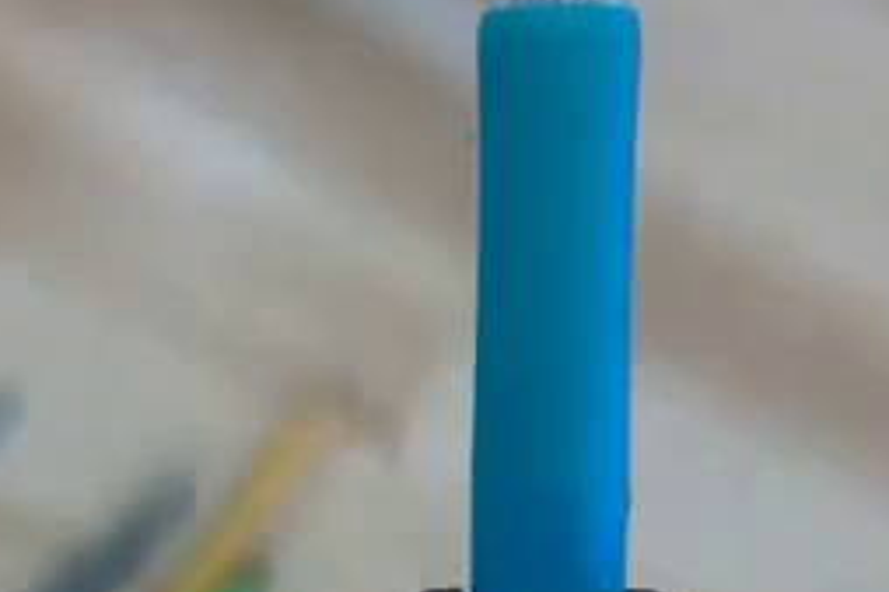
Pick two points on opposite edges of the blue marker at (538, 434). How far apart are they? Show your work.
Real size ≈ 1.3 cm
Opposite edges: (473, 433), (627, 436)
Size in the image = √((627 − 473)² + (436 − 433)²) = 154 px
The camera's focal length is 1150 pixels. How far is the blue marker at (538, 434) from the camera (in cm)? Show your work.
Depth = focal length × real size ÷ size in the image = 1150 × 1.3 ÷ 154 = 9.7 cm
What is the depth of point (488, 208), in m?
0.095
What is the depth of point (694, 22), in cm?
26.6
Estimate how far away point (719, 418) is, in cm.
26.3
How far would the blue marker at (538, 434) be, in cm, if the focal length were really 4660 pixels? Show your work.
Depth = focal length × real size ÷ size in the image = 4660 × 1.3 ÷ 154 = 39.3 cm
